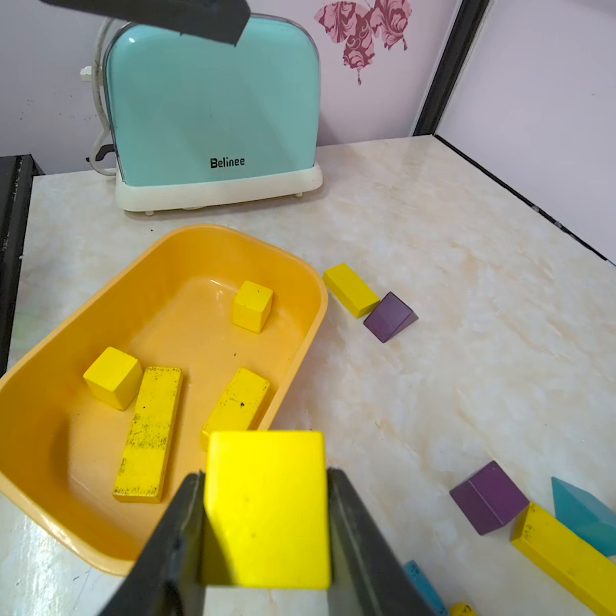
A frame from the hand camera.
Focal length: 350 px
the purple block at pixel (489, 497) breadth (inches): 1.5
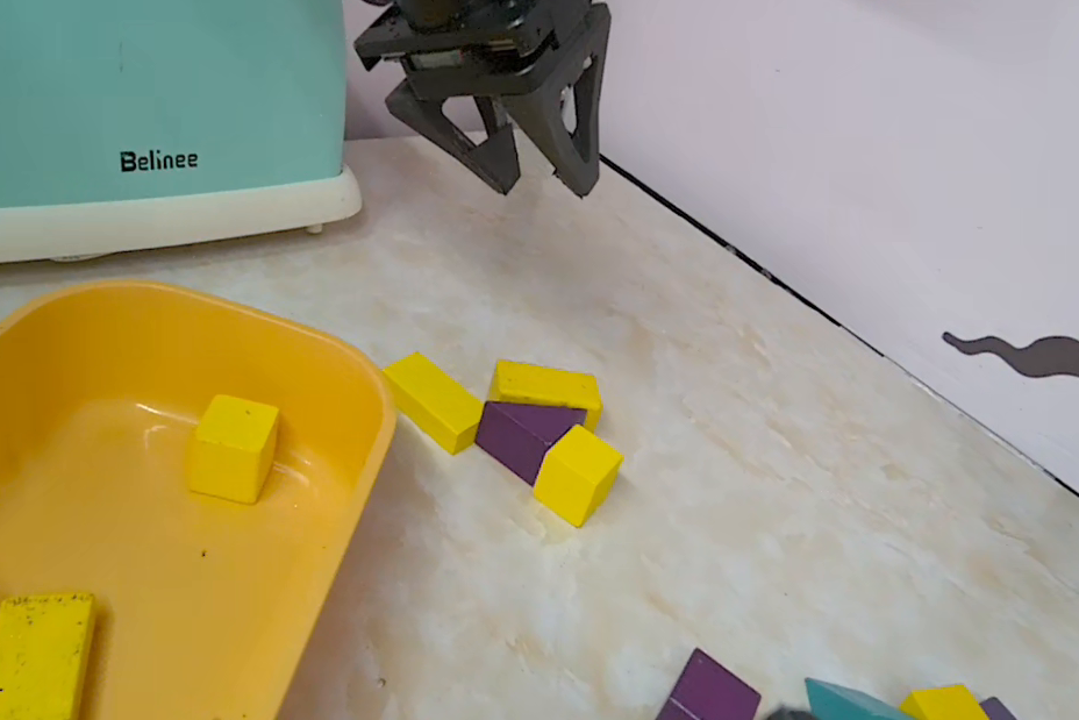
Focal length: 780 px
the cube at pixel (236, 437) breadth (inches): 1.4
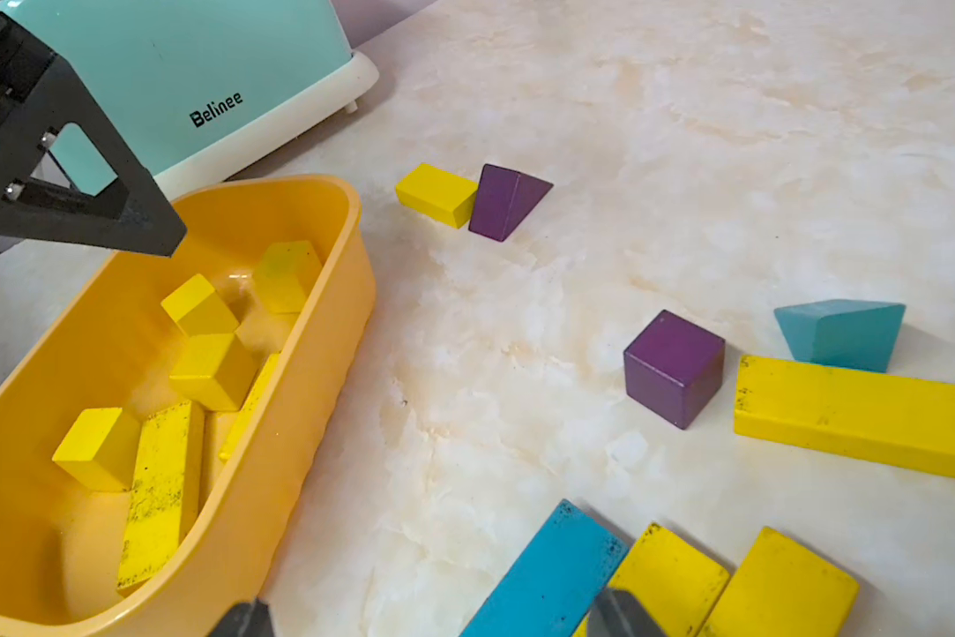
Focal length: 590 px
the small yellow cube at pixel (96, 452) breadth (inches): 1.5
